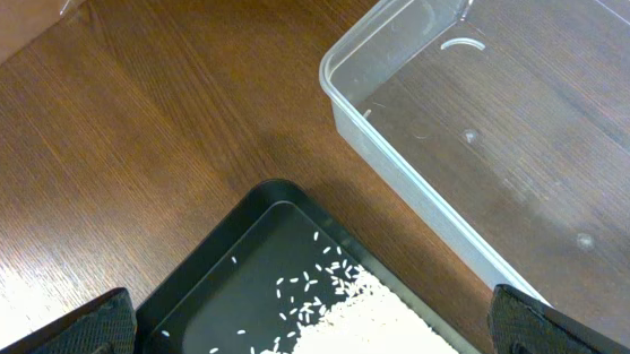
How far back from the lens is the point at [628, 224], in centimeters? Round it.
Around 29 cm
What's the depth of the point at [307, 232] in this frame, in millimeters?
Around 298 mm
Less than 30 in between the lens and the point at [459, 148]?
Yes
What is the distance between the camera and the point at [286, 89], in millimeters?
Around 333 mm
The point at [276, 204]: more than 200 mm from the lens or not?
Yes
